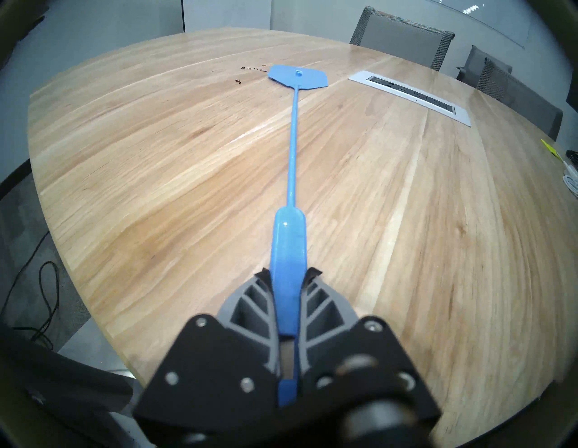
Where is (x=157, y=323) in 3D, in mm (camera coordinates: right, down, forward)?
(-65, 53, 101)

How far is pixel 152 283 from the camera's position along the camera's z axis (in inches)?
4.50

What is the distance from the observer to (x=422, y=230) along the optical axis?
0.159m

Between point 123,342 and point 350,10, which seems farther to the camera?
point 350,10

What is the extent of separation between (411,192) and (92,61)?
854 millimetres

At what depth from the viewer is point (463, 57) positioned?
5.531ft

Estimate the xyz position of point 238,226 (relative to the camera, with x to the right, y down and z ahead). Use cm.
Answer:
(-3.1, 0.5, 14.6)

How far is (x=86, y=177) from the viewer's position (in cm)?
16.4

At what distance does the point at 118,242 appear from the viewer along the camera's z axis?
5.03 inches

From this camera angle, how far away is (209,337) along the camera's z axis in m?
0.067

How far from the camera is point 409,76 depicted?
20.57 inches

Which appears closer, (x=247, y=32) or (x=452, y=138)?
(x=452, y=138)

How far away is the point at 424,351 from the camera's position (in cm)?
10.3

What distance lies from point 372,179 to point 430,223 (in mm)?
61

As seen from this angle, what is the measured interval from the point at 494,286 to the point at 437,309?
2.39 inches

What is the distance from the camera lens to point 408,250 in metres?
0.146

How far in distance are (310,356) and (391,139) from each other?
10.27 inches

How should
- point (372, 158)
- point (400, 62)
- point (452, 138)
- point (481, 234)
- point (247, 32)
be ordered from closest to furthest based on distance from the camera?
1. point (481, 234)
2. point (372, 158)
3. point (452, 138)
4. point (400, 62)
5. point (247, 32)

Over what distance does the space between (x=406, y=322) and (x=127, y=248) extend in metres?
0.170

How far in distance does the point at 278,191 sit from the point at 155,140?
0.140 m

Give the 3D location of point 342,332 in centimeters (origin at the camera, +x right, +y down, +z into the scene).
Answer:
(1.9, 3.9, 7.1)

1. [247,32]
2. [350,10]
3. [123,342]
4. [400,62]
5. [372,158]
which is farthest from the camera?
[350,10]
